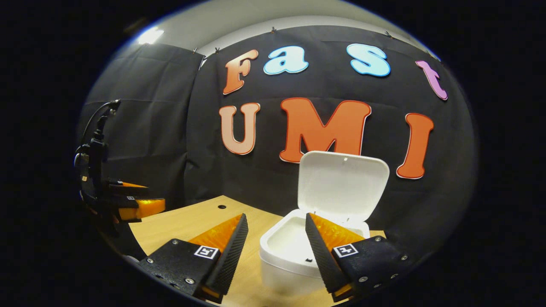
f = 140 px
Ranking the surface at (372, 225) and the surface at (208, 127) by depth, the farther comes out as the surface at (208, 127).
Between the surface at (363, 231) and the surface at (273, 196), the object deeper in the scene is the surface at (273, 196).
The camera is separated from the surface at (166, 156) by 697 mm.
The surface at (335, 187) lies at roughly 284 mm from the camera.
